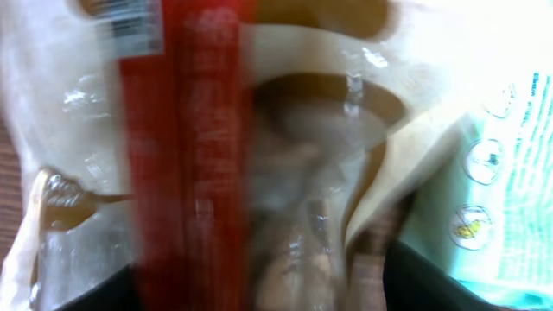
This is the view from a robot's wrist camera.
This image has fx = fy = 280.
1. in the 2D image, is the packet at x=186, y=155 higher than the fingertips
Yes.
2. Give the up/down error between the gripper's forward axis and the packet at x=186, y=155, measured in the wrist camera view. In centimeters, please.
Up by 4.6 centimetres.
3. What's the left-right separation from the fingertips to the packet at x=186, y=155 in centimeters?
Left by 1.8 centimetres.
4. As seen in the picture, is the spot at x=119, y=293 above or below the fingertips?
Below.
